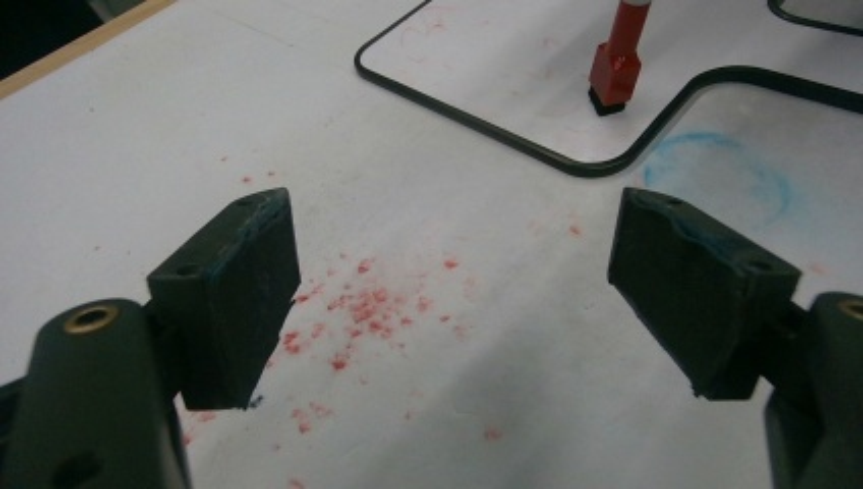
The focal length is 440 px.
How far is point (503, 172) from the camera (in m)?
0.18
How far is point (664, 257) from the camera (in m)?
0.09
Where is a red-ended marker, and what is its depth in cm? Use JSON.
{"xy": [615, 68], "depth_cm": 17.0}
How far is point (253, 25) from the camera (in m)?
0.30
